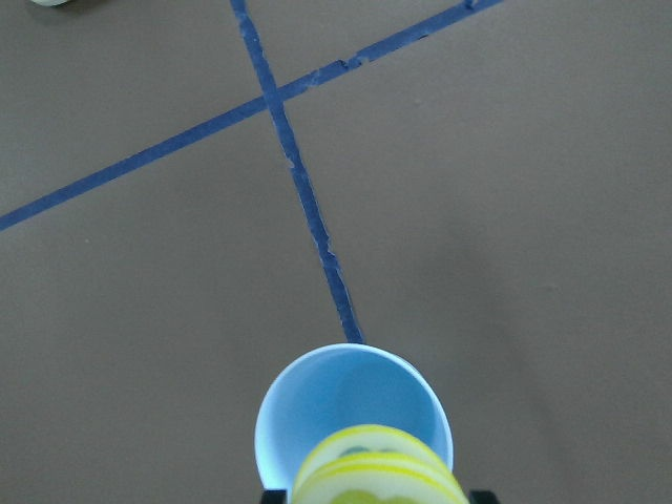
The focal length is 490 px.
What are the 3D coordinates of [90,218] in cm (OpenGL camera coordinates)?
(-16.5, 2.1, -32.4)

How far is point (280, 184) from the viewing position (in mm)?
296

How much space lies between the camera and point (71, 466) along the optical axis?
0.307 metres

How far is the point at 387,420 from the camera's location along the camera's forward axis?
0.851ft

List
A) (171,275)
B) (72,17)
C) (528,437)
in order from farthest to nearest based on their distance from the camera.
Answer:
1. (72,17)
2. (171,275)
3. (528,437)

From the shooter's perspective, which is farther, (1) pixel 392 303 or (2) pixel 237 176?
(2) pixel 237 176

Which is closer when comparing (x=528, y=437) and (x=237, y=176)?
(x=528, y=437)

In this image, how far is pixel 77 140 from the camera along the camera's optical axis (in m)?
0.334

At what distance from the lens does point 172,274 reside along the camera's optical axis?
0.306 metres

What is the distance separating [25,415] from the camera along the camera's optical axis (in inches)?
12.57

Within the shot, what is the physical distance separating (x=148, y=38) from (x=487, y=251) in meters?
0.264

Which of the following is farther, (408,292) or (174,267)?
(174,267)

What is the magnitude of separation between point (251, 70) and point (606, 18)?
0.680 feet

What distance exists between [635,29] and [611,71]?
1.03 inches

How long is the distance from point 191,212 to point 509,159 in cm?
19.3

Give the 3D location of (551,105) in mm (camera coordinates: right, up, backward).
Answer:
(117, 79, -266)

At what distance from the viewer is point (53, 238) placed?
329mm

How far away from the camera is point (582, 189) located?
0.844ft

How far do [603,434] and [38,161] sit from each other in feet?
1.273

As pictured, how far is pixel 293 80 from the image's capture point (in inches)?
11.90

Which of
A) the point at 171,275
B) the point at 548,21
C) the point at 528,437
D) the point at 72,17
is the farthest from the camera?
the point at 72,17

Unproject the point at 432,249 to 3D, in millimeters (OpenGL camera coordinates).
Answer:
(53, 1, -271)

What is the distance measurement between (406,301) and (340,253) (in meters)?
0.047
